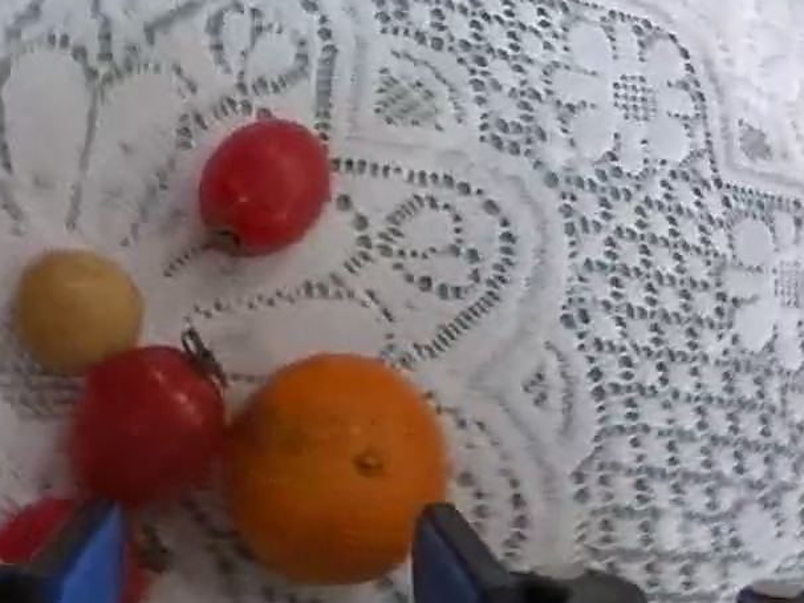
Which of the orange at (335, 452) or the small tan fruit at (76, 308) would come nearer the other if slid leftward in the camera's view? the orange
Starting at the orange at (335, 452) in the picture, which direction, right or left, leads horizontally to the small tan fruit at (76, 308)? left
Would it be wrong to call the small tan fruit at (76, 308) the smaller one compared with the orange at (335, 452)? no
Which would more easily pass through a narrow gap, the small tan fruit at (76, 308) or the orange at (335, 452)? the small tan fruit
